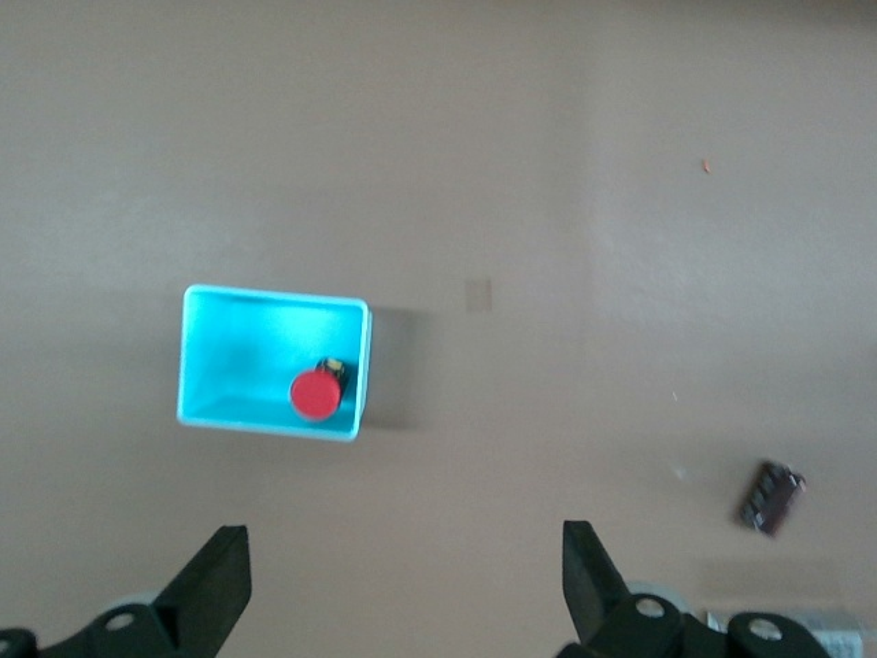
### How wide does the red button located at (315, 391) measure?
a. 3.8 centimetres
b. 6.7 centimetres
a

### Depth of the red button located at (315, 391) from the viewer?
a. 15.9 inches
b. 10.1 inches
a

